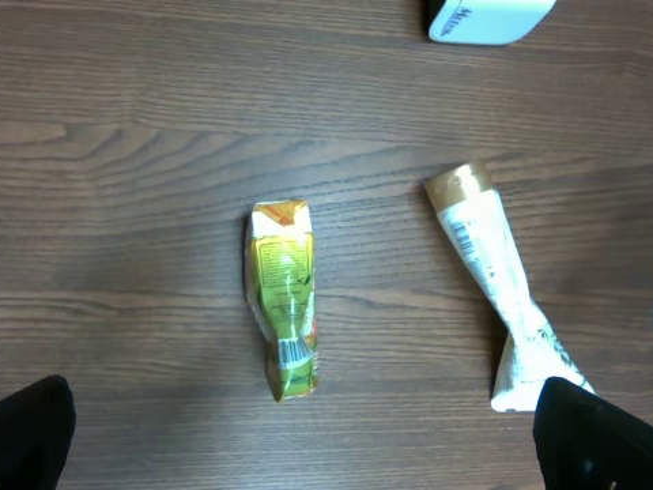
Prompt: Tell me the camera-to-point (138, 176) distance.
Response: around 12.7 inches

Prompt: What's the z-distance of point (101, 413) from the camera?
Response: around 12.1 inches

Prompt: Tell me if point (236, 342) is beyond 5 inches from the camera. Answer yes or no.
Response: yes

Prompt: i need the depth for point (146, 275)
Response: around 12.6 inches

